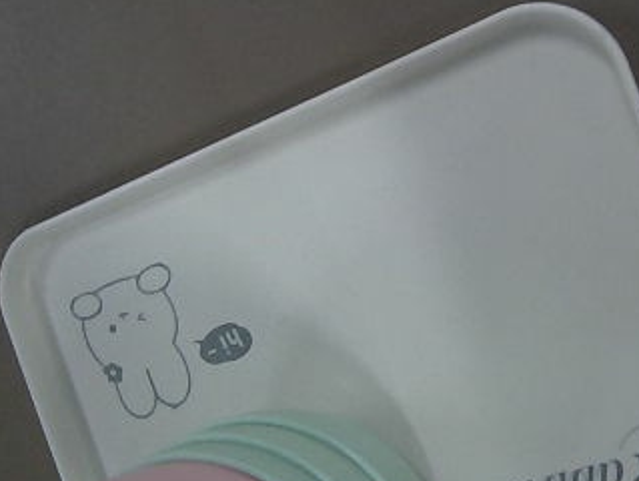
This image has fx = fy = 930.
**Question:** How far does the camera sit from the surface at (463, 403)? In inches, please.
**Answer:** Somewhere near 14.2 in.

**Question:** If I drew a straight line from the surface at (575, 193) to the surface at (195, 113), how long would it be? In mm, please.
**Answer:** Just about 166 mm.

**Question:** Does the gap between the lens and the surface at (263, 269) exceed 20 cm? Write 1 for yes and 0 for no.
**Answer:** 1

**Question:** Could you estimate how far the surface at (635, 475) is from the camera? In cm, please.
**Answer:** 33.4 cm, roughly.

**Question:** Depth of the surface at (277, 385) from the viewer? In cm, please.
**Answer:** Approximately 39.9 cm.

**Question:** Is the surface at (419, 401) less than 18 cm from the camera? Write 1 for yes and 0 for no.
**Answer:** 0

